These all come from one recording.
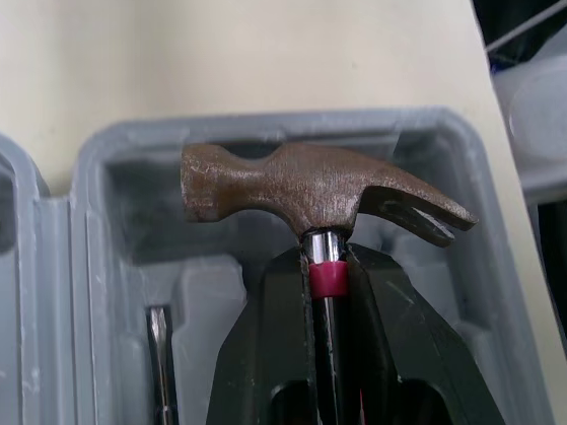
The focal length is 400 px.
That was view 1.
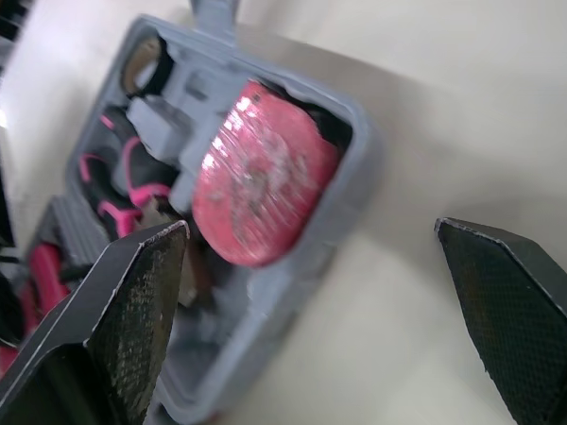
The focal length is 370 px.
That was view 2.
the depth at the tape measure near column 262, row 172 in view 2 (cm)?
11.1 cm
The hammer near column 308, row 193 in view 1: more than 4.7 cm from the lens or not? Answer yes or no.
Yes
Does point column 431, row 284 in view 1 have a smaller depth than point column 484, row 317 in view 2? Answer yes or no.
No
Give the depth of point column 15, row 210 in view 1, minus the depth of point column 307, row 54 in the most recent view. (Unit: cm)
-4.1 cm
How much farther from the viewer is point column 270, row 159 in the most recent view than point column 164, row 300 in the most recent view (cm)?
3.0 cm
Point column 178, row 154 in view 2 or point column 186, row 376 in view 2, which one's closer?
Point column 186, row 376 in view 2
